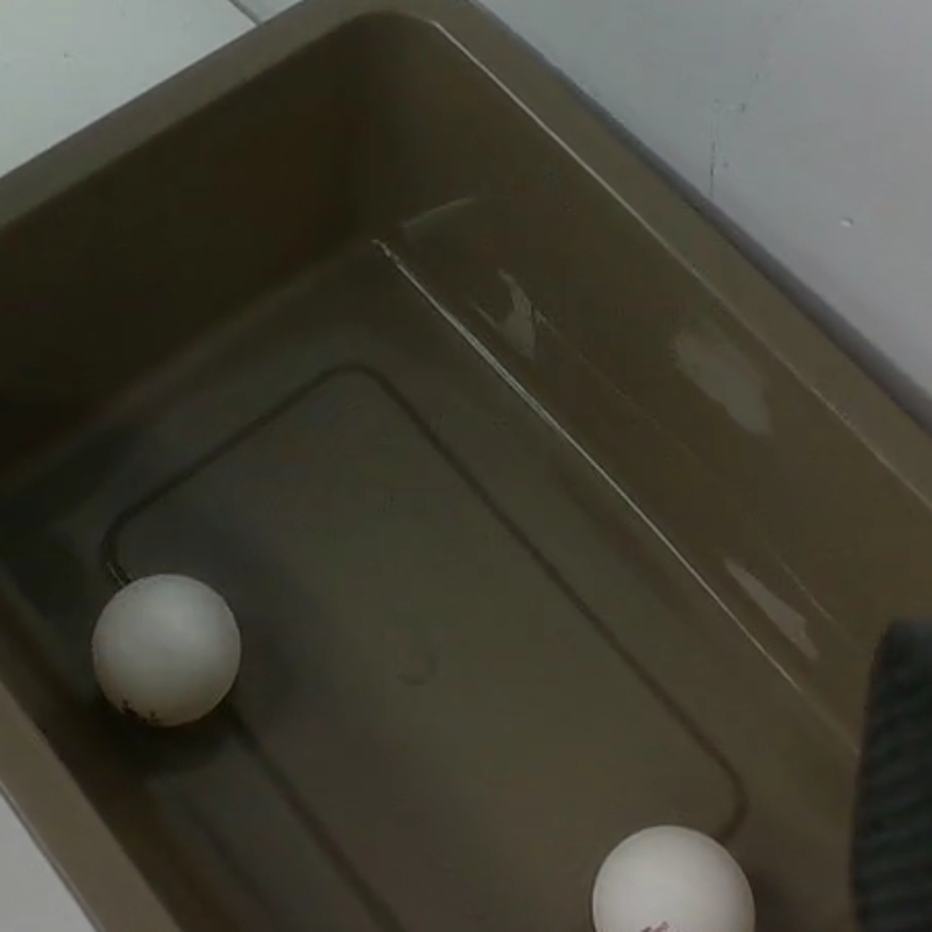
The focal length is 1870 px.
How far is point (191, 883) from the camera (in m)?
0.49
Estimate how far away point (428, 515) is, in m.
0.55
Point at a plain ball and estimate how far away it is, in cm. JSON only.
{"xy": [164, 627], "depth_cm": 48.8}
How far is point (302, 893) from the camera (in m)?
0.50
